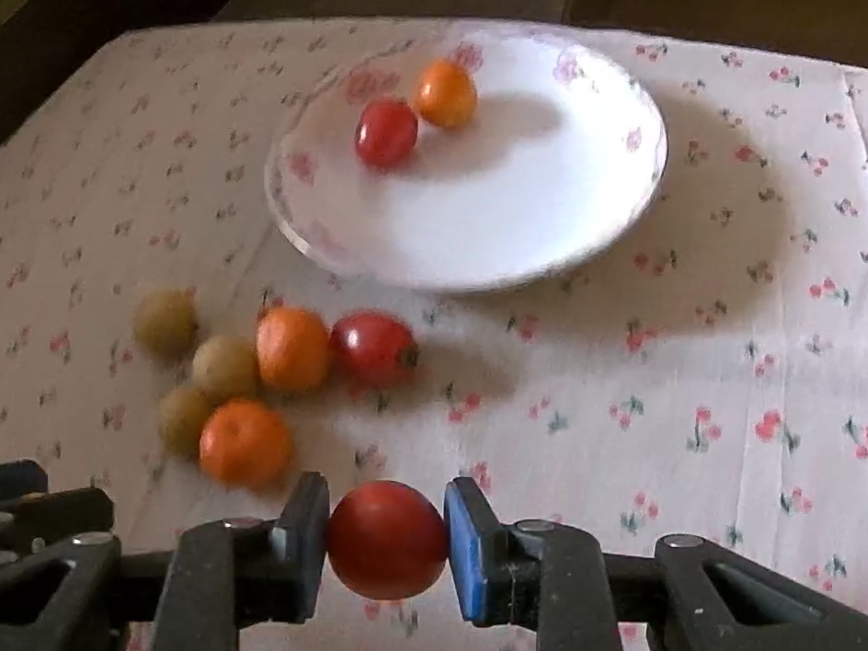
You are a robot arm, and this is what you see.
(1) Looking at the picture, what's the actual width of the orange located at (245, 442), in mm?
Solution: 34 mm
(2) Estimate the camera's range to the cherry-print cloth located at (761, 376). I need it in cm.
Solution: 24.2 cm
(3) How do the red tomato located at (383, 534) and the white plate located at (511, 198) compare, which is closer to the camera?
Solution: the red tomato
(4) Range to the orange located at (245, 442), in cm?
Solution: 24.7 cm
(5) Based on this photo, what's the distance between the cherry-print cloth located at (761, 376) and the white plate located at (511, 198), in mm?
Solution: 141 mm
